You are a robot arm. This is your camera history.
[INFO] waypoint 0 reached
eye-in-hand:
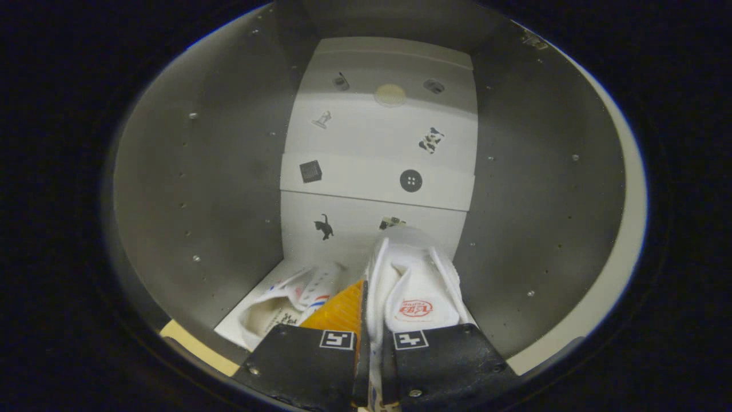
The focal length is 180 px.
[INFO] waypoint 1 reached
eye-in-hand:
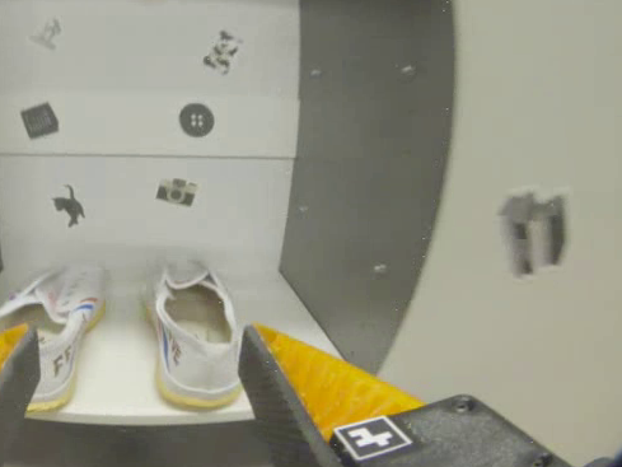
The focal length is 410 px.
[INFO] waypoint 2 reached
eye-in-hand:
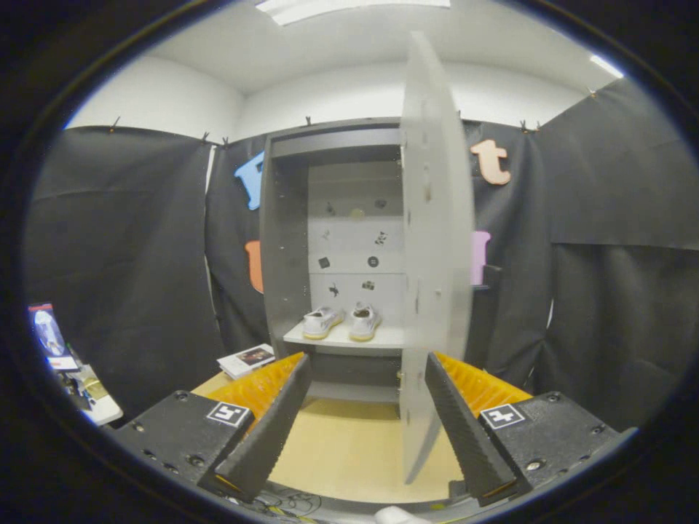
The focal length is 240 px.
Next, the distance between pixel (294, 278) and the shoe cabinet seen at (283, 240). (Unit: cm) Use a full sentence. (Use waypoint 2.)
distance from pixel (294, 278) to the shoe cabinet seen at (283, 240) is roughly 14.8 cm
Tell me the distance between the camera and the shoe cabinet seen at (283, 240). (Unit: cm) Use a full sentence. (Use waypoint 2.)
The distance between the lens and the shoe cabinet seen at (283, 240) is 66.9 cm.
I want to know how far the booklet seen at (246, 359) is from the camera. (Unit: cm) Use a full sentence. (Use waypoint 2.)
The image puts the booklet seen at (246, 359) at a depth of 79.3 cm.
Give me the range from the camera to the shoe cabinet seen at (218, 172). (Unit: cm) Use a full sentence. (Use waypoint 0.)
The depth at the shoe cabinet seen at (218, 172) is 14.8 cm.
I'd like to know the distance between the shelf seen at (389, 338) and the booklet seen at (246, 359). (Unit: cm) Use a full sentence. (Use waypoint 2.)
The shelf seen at (389, 338) and the booklet seen at (246, 359) sit about 59.5 cm from each other.
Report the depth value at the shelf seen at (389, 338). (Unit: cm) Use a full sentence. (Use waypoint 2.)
The distance from the camera to the shelf seen at (389, 338) is 60.1 cm.
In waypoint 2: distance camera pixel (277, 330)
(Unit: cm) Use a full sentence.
Seen from the camera, pixel (277, 330) lies at a depth of 61.0 cm.
